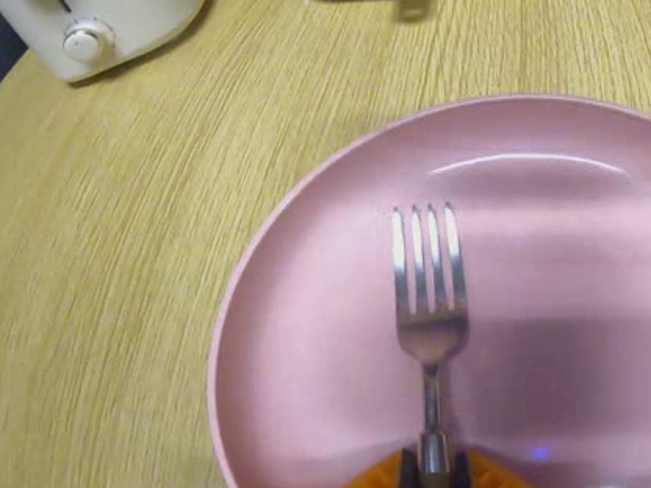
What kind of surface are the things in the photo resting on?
They are resting on a light wood-grain tabletop with a curved edge.
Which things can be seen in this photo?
A pink plate, a metal fork, orange and black gripper parts, part of a white object with a round knob, and a partly visible item at the top edge, all on or above a wood-grain table.
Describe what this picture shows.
A gripper with orange and black parts holds a metal fork over a glossy pink plate on a wood-grain table, with part of a white object with a knob at the top left.
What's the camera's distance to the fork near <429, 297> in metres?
~0.170 m.
